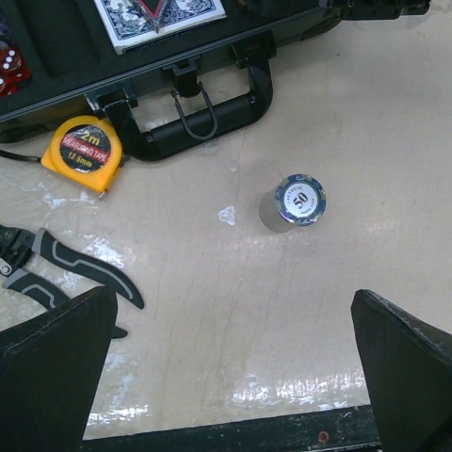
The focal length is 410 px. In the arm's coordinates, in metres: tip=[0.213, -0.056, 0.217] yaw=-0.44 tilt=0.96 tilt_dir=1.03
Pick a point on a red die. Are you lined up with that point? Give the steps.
Red die: pixel (11, 63)
Going straight down, the gripper lands at: (207, 283)
Offset right in the picture ~ -0.151 m
Offset up in the picture ~ 0.162 m
Picture right, in the arm's axes = (cos(yaw), sin(yaw)) = (cos(-0.44), sin(-0.44)) = (0.905, -0.426)
Picture up, in the arm's axes = (-sin(yaw), cos(yaw)) = (0.426, 0.905)
Move = offset right * picture right + offset up * picture up = -0.151 * (0.905, -0.426) + 0.162 * (0.426, 0.905) = (-0.068, 0.211) m
New position = tip + move = (0.213, -0.056) + (-0.068, 0.211) = (0.145, 0.155) m
Distance to move = sqrt((-0.068)**2 + 0.211**2) = 0.222 m
Lined up (within 0.02 m)? 0.222 >= 0.02, so no
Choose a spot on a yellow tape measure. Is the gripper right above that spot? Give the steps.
Yellow tape measure: pixel (83, 154)
Going straight down, the gripper lands at: (207, 283)
Offset right in the picture ~ -0.104 m
Offset up in the picture ~ 0.102 m
Picture right, in the arm's axes = (cos(yaw), sin(yaw)) = (cos(-0.44), sin(-0.44)) = (0.905, -0.426)
Picture up, in the arm's axes = (-sin(yaw), cos(yaw)) = (0.426, 0.905)
Move = offset right * picture right + offset up * picture up = -0.104 * (0.905, -0.426) + 0.102 * (0.426, 0.905) = (-0.051, 0.137) m
New position = tip + move = (0.213, -0.056) + (-0.051, 0.137) = (0.162, 0.081) m
Distance to move = sqrt((-0.051)**2 + 0.137**2) = 0.146 m
Lined up (within 0.02 m)? 0.146 >= 0.02, so no
